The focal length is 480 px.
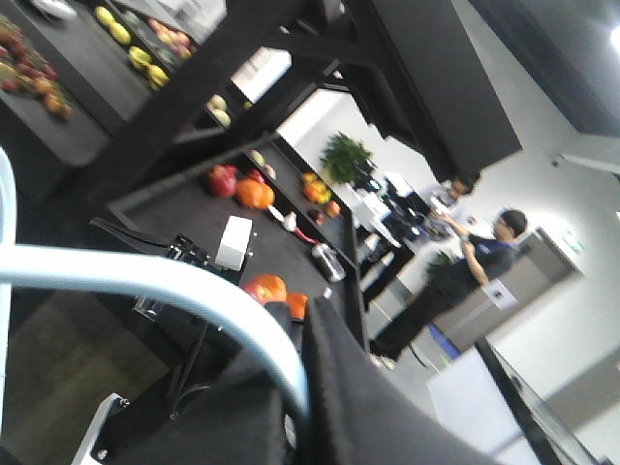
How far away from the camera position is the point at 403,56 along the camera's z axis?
0.673 meters

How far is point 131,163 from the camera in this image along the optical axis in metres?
0.894

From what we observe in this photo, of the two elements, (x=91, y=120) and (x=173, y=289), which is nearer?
(x=173, y=289)

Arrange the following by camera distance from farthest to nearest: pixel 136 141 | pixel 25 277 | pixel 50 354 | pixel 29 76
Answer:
1. pixel 50 354
2. pixel 29 76
3. pixel 136 141
4. pixel 25 277

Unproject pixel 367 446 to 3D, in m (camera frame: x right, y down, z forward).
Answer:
(0.008, 0.030, 0.061)

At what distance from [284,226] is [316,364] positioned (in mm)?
1604

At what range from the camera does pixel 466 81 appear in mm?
670

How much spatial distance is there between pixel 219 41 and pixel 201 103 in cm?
11.5

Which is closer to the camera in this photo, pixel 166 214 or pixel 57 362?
pixel 166 214

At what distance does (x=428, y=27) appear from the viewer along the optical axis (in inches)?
26.49

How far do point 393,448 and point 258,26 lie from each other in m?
0.782

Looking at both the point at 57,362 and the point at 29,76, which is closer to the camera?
the point at 29,76

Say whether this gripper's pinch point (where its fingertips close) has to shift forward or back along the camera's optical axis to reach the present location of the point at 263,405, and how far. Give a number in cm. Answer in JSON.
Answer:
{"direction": "back", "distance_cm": 5.7}

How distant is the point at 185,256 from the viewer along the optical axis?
0.507 m

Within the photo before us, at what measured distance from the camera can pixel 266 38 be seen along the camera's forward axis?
2.639 feet

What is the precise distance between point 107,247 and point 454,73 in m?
0.507

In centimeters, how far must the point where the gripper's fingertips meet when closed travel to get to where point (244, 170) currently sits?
172.4

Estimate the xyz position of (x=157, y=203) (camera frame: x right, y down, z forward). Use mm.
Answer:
(-308, -18, 1022)

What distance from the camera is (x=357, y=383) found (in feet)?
0.230

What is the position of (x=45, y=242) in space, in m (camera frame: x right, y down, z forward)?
(-0.515, 0.061, 0.960)

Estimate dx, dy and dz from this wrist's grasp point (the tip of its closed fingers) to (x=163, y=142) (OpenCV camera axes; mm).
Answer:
(-262, -162, 784)

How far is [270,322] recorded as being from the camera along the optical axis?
0.071m

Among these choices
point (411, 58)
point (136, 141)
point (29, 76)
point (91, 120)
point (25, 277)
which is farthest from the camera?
point (91, 120)

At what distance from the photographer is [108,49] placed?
1738mm

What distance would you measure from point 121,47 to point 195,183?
3.154ft

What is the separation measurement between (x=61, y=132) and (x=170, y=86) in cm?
24.5

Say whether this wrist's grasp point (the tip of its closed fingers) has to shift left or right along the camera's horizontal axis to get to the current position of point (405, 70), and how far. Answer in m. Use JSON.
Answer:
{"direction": "right", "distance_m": 0.144}
